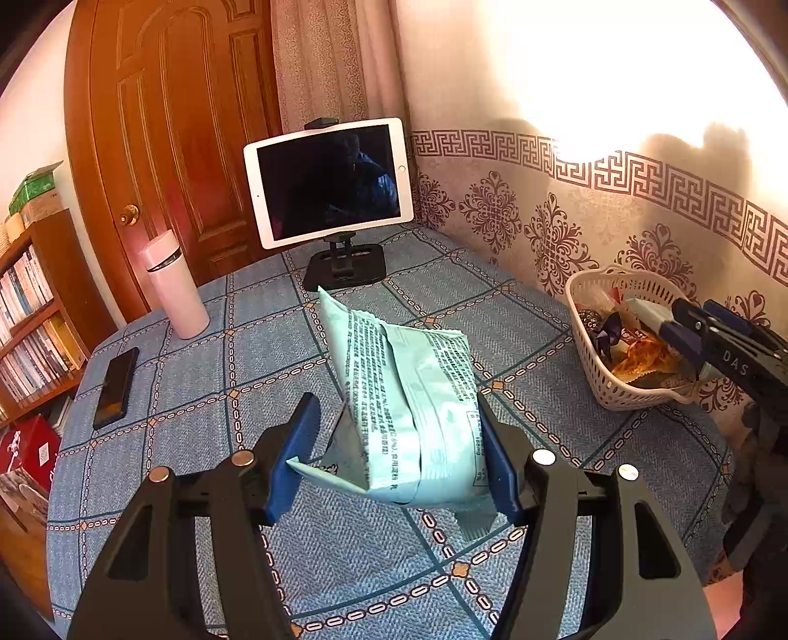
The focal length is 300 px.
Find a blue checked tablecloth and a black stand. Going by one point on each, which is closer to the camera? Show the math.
Blue checked tablecloth: pixel (197, 384), depth ≈ 32.2 cm
Black stand: pixel (344, 267), depth ≈ 47.6 cm
Compare the depths: 32.2 < 47.6
Closer to the camera: blue checked tablecloth
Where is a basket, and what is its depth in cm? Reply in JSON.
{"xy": [591, 364], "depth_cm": 21.6}
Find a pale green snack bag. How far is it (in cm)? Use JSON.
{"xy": [418, 403], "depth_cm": 9.3}
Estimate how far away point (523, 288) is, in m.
0.405
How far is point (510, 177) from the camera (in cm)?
40.9
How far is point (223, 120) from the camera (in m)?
0.687
